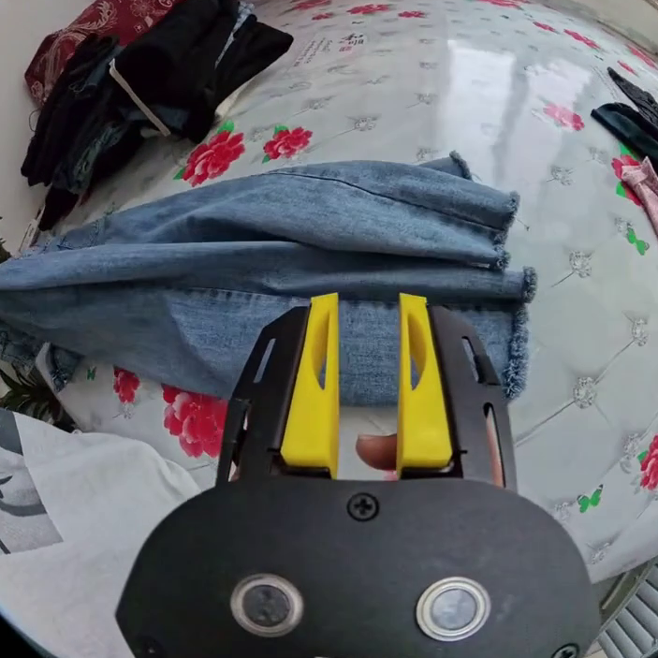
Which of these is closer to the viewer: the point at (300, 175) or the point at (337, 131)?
the point at (300, 175)
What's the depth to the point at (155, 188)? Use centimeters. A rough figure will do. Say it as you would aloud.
forty-four centimetres
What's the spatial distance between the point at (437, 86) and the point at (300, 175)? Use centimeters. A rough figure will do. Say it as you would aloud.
thirty-two centimetres
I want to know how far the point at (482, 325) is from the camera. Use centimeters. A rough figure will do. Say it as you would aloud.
twenty-one centimetres
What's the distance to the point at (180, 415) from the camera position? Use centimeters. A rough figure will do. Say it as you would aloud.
thirty-one centimetres
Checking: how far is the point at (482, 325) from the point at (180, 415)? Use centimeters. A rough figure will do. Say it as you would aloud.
thirty-seven centimetres
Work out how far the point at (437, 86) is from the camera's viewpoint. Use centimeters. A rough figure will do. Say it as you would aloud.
thirty centimetres
